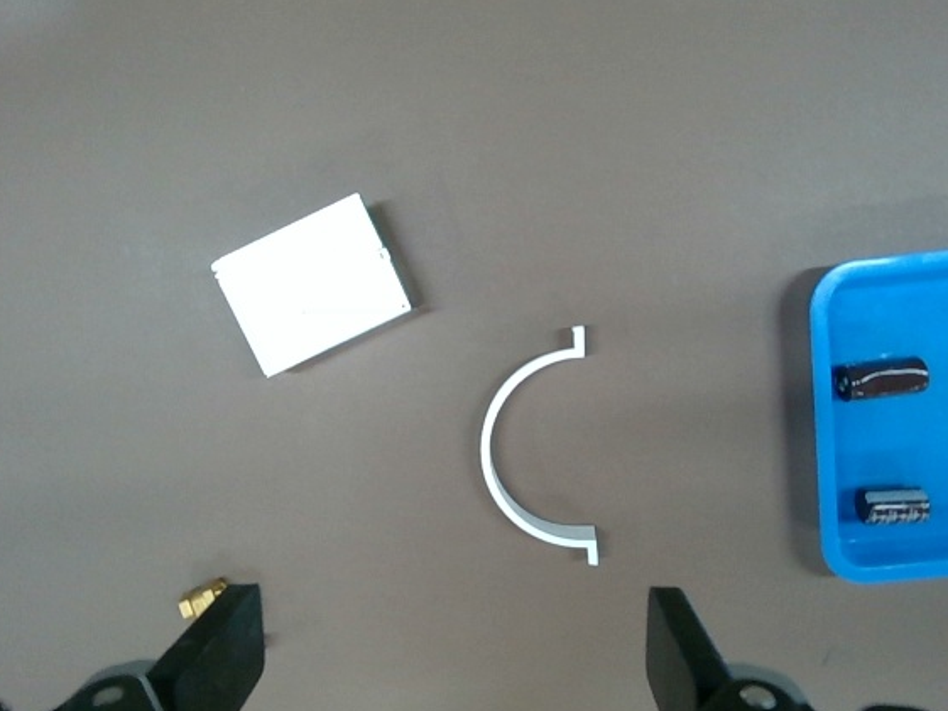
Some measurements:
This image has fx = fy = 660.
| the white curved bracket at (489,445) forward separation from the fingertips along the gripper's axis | 36.9 cm |
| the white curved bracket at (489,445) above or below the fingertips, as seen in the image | above |
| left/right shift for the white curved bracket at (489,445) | 0.5 cm to the right |
